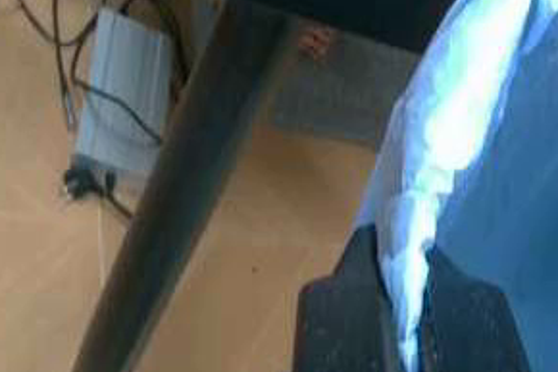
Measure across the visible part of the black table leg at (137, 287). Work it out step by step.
Actual span ≈ 4.5 cm
Opposite edges: (109, 276), (167, 300)
Span in pixels = √((167 - 109)² + (300 - 276)²) = 63 px
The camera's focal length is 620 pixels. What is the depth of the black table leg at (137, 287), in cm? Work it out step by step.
Depth = focal length × actual span / span in pixels = 620 × 4.5 / 63 = 44.3 cm
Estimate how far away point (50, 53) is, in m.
1.057
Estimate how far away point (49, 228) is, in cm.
94.0
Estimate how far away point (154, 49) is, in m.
1.116
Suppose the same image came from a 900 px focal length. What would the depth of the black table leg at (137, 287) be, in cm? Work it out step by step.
Depth = focal length × actual span / span in pixels = 900 × 4.5 / 63 = 64.3 cm
